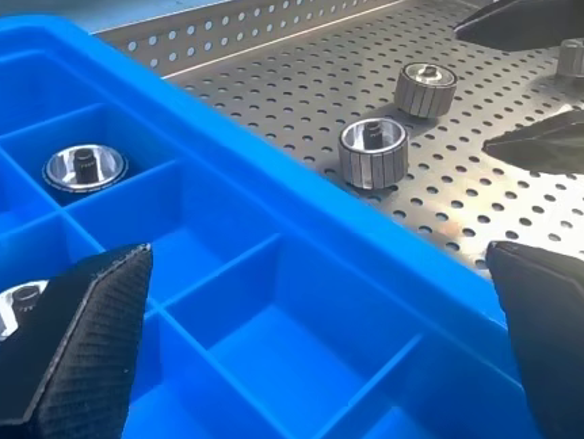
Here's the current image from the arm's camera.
Measured from the camera, the farther of the spot at (203, 167) and the spot at (519, 226) is the spot at (519, 226).
Taking the spot at (381, 403) as the reference, the spot at (53, 147) is farther away by 66 mm.
The depth of the spot at (129, 286) is 91 mm.
In this image, the depth of the spot at (403, 193) is roughly 278 mm.
